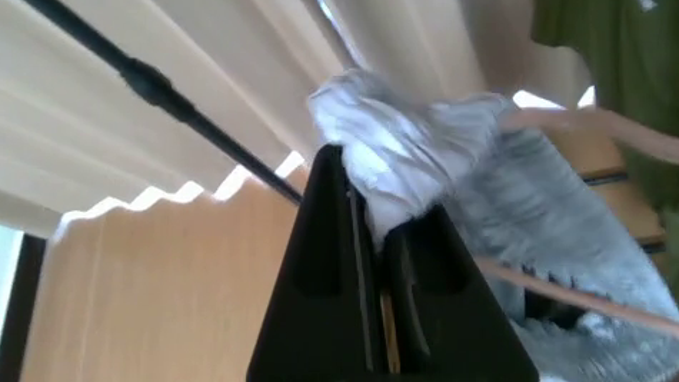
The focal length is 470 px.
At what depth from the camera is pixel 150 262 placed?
1.487m

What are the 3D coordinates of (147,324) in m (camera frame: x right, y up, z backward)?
(-0.586, -0.407, -1.420)

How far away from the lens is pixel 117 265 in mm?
1534

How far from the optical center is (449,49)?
730mm

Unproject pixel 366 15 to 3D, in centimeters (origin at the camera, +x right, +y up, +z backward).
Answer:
(3.9, 25.2, -65.6)

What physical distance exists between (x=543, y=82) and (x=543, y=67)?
3.5cm

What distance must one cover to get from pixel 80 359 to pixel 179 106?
1.339m

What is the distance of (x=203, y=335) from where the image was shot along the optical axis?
4.377 ft

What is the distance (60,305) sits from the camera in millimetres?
1574

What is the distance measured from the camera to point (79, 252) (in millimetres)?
1609

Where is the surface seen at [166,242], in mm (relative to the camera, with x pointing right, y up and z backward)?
(-554, -164, -1482)

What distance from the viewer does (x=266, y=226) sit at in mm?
1355

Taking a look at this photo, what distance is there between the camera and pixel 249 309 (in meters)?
1.304

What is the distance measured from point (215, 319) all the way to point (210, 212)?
0.323 metres

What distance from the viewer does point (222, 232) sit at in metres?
1.410
